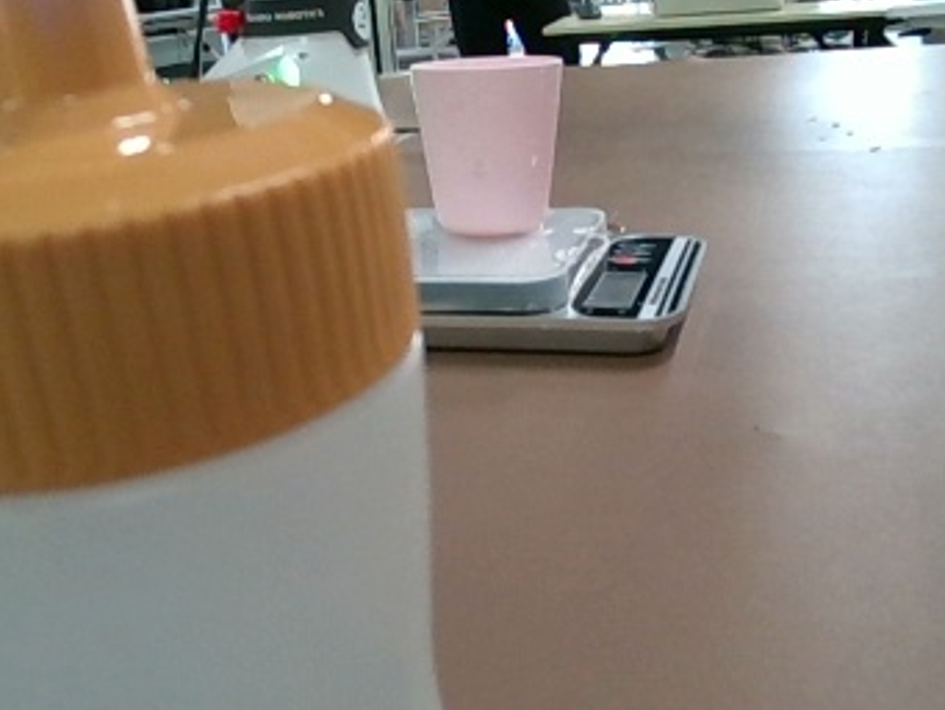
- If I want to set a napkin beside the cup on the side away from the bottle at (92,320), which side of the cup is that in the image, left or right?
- Right.
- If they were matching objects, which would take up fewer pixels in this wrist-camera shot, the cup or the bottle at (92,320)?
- The cup.
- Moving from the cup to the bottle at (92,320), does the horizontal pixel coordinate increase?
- No.
